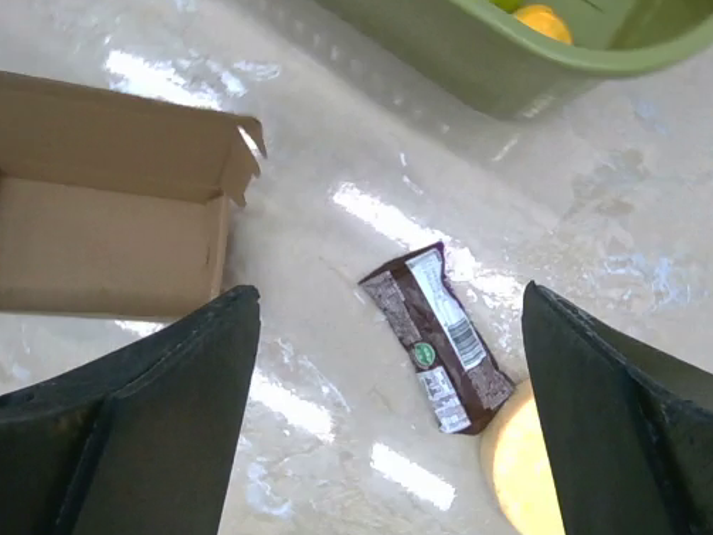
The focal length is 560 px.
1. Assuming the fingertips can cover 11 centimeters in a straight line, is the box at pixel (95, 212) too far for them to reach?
Yep.
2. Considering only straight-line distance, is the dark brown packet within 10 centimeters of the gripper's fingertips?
Nope.
